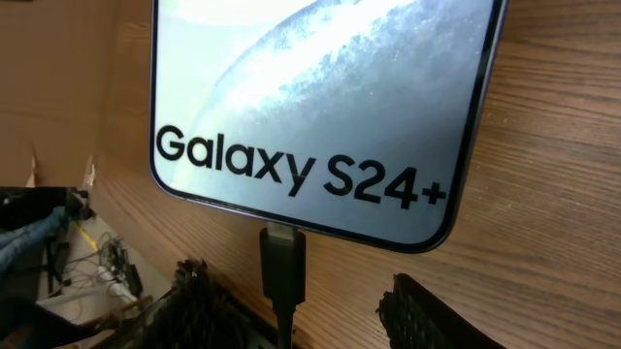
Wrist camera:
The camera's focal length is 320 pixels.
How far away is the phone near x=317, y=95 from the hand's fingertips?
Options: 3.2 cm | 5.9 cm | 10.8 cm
5.9 cm
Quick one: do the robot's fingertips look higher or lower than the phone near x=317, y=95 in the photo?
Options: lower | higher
lower
